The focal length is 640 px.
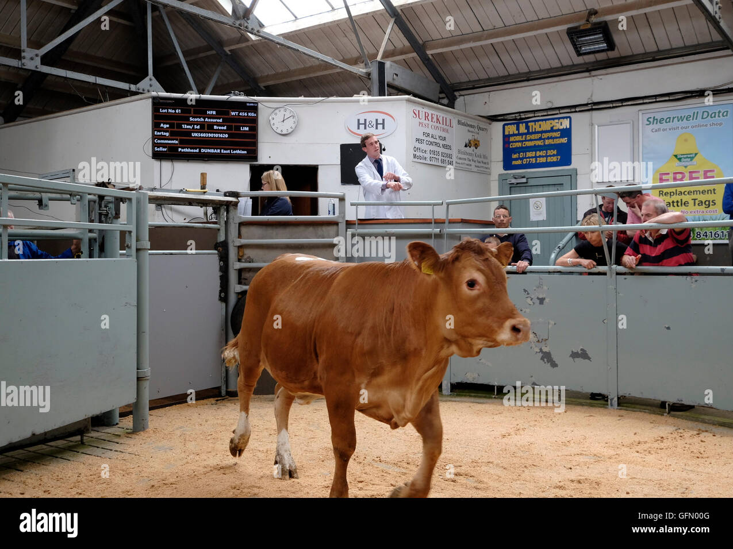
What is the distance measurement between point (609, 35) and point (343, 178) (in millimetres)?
5078

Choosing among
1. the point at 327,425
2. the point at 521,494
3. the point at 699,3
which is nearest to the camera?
the point at 521,494

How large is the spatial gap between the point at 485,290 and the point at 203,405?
4301 millimetres

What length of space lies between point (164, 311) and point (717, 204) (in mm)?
8695

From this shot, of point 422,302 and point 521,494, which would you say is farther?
point 521,494

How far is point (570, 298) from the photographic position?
5.99 meters

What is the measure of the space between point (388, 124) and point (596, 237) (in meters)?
6.03

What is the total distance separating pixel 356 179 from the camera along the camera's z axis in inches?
448

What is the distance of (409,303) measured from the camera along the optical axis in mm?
2864

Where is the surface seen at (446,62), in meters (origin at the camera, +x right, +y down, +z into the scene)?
(1.60, -4.22, 12.74)

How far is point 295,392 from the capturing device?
11.5 ft

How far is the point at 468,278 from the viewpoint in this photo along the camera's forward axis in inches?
104

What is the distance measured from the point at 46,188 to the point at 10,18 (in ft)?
33.6

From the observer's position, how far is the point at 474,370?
21.6 feet

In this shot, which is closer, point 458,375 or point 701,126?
point 458,375

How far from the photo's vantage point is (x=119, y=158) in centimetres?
1163

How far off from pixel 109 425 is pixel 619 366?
440 centimetres

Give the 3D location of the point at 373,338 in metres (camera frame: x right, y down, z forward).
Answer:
(0.03, 0.29, 2.87)

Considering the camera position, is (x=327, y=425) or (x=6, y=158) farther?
(x=6, y=158)

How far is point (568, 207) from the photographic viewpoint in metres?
11.9

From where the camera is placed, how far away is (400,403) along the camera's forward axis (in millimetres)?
2813

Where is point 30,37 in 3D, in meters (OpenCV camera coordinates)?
(-6.63, -4.67, 12.59)

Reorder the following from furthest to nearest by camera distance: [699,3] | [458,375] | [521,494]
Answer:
[699,3] → [458,375] → [521,494]
